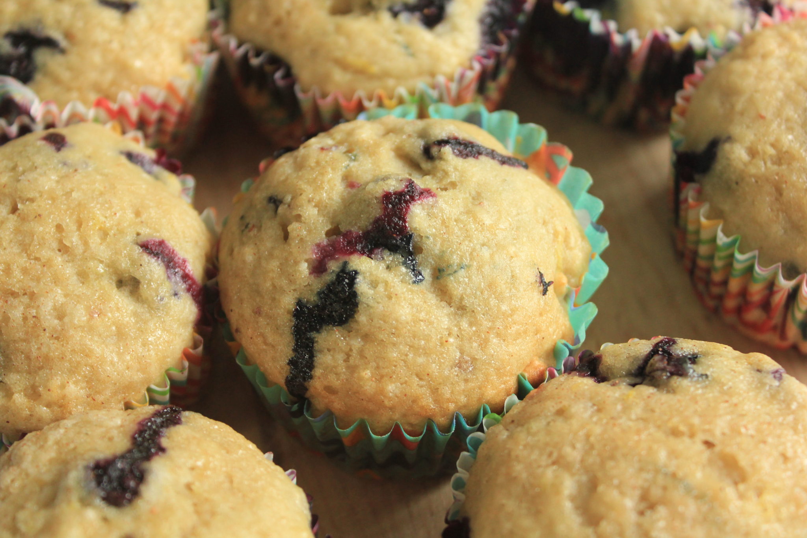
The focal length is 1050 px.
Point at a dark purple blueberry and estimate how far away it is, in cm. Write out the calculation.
Position in the image: (315, 321)
Opposite edges: (287, 389), (347, 263)
Size in the image = sqrt((347 - 287)^2 + (389 - 263)^2) = 140 px
Actual size ≈ 2.3 cm
Depth = focal length * actual size / size in the image = 1050 * 2.3 / 140 = 17.2 cm
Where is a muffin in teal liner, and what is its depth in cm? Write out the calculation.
Position in the image: (408, 279)
Opposite edges: (253, 382), (579, 169)
Size in the image = sqrt((579 - 253)^2 + (382 - 169)^2) = 389 px
Actual size ≈ 6.7 cm
Depth = focal length * actual size / size in the image = 1050 * 6.7 / 389 = 18.1 cm
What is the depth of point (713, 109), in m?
0.20
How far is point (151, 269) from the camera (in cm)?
18.1
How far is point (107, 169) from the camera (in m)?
0.19
